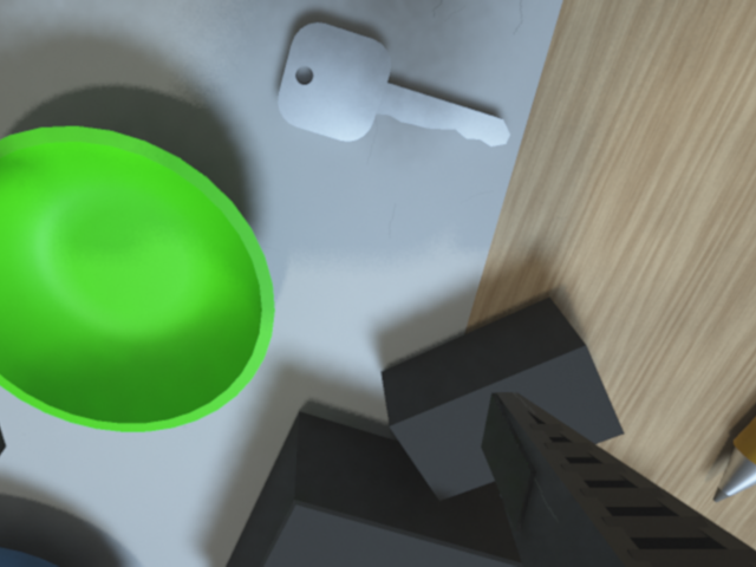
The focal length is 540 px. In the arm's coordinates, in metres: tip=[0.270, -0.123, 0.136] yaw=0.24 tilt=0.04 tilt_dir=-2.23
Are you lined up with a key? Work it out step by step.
Key: at (364, 91)
Spot straight below the gripper: (262, 307)
Offset right in the image ~ 0.022 m
Offset up in the image ~ 0.045 m
Image right, in the arm's axes = (cos(yaw), sin(yaw)) = (cos(0.24), sin(0.24)) = (0.971, 0.238)
Image up, in the arm's axes = (-sin(yaw), cos(yaw)) = (-0.238, 0.971)
Move = offset right * image right + offset up * image up = 0.022 * (0.971, 0.238) + 0.045 * (-0.238, 0.971) = (0.011, 0.049) m
Goal = tip + move = (0.270, -0.123) + (0.011, 0.049) = (0.281, -0.074) m
Distance to move = sqrt(0.011**2 + 0.049**2) = 0.050 m
Lined up (within 0.02 m)? 0.050 >= 0.02, so no
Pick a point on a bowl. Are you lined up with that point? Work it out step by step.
Bowl: at (99, 279)
Spot straight below the gripper: (262, 307)
Offset right in the image ~ -0.046 m
Offset up in the image ~ -0.003 m
Image right, in the arm's axes = (cos(yaw), sin(yaw)) = (cos(0.24), sin(0.24)) = (0.971, 0.238)
Image up, in the arm's axes = (-sin(yaw), cos(yaw)) = (-0.238, 0.971)
Move = offset right * image right + offset up * image up = -0.046 * (0.971, 0.238) + (-0.003) * (-0.238, 0.971) = (-0.044, -0.014) m
Goal = tip + move = (0.270, -0.123) + (-0.044, -0.014) = (0.226, -0.137) m
Distance to move = sqrt((-0.044)**2 + (-0.014)**2) = 0.046 m
Lined up (within 0.02 m)? 0.046 >= 0.02, so no
